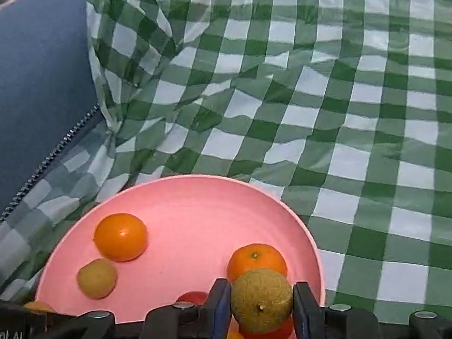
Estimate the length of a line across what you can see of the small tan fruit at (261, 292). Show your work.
True span: about 2.3 cm
Edges: (261, 268), (261, 333)
Span in pixels = 333 - 268 = 65 px
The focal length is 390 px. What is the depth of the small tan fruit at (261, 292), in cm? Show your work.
Depth = focal length * true span / span in pixels = 390 * 2.3 / 65 = 13.8 cm
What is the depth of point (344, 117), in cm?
38.0
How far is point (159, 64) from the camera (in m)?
0.45
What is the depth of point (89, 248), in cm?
27.6
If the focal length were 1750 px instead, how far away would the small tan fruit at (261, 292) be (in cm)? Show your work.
Depth = focal length * true span / span in pixels = 1750 * 2.3 / 65 = 61.9 cm
